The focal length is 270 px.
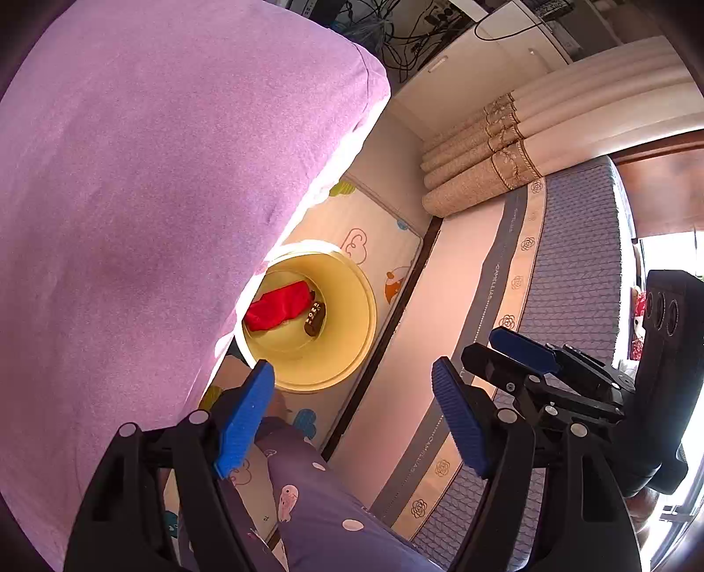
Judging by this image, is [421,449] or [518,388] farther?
[421,449]

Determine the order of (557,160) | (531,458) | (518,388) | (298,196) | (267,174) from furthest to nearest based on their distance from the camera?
(557,160)
(298,196)
(267,174)
(518,388)
(531,458)

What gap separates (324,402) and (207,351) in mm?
615

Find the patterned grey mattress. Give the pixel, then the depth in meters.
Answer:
(572, 247), 0.384 meters

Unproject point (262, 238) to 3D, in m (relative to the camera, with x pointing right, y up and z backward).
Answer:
(-0.087, 0.053, -0.245)

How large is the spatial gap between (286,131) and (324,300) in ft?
1.840

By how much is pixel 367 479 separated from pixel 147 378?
1.804 feet

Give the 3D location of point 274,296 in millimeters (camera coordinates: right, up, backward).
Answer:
(-208, -7, -696)

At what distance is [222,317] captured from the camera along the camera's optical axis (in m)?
0.235

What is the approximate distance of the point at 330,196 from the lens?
811 mm

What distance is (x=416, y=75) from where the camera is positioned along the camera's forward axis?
70.1 centimetres

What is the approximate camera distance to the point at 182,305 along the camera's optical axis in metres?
0.202

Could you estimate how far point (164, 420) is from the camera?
0.199 meters

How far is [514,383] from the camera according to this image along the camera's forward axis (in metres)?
0.119

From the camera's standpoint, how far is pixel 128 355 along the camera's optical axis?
169 mm

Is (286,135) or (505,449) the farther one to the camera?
(286,135)

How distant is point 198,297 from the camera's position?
0.212 meters

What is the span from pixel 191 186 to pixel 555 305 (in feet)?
1.773
